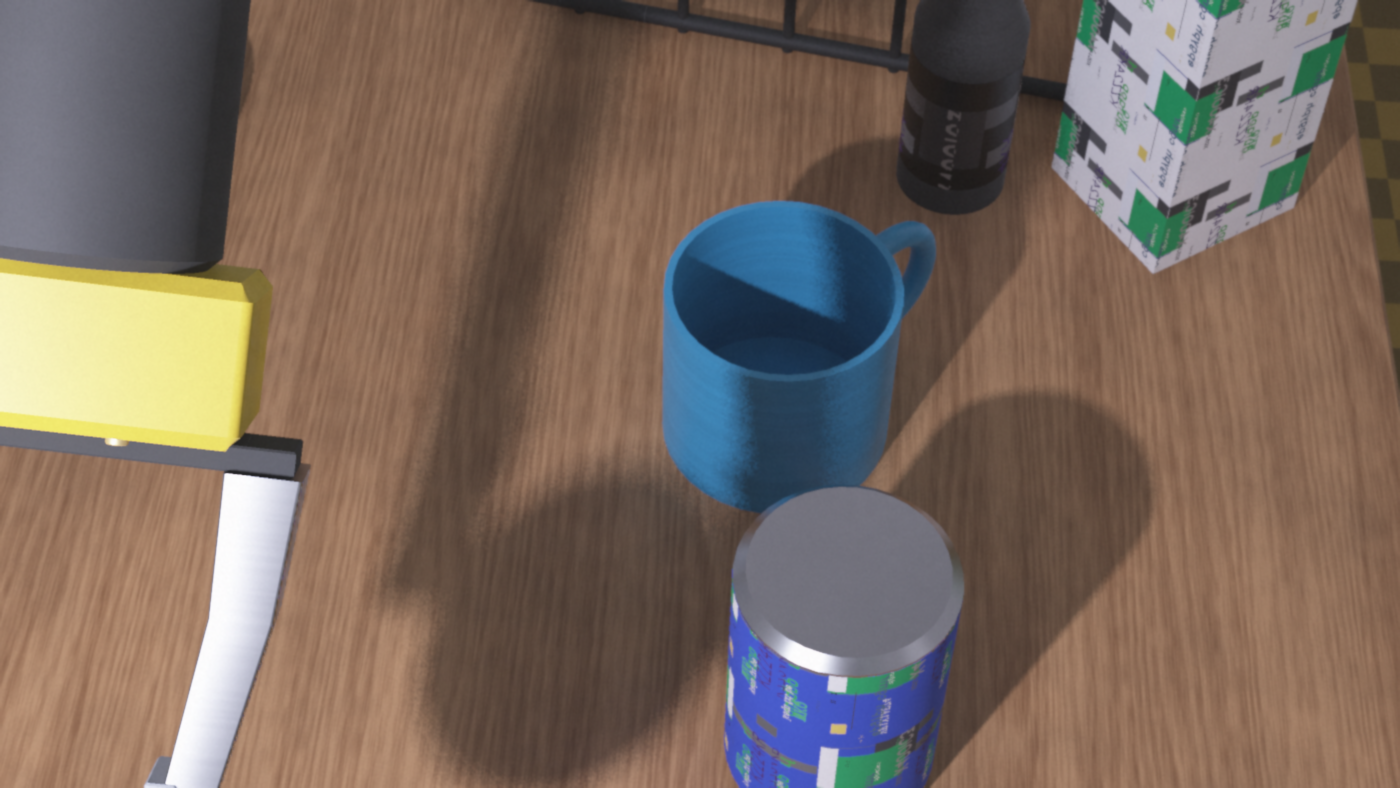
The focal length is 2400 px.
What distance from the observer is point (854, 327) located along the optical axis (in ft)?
3.077

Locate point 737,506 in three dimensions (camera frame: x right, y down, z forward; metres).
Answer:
(0.014, 0.043, 0.914)

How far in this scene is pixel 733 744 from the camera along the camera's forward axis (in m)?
0.821

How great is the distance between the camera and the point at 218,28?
1.669 feet

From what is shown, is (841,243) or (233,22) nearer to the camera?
(233,22)

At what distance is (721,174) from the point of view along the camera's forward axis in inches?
40.38

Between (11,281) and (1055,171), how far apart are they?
608 millimetres

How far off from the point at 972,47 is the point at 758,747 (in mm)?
303

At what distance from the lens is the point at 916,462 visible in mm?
931

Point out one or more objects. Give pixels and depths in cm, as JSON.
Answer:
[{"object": "can", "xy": [840, 642], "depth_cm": 74.7}]

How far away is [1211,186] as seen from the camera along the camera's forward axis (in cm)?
96.9

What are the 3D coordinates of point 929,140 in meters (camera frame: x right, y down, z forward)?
(0.094, -0.104, 0.985)

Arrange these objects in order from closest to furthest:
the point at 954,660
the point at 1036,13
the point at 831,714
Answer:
1. the point at 831,714
2. the point at 954,660
3. the point at 1036,13

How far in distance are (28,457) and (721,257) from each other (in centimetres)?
27.7

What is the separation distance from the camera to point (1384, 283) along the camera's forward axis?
1907 millimetres

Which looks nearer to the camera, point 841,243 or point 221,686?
point 221,686

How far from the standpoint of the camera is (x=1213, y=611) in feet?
2.919

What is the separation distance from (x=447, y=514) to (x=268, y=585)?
1.250ft
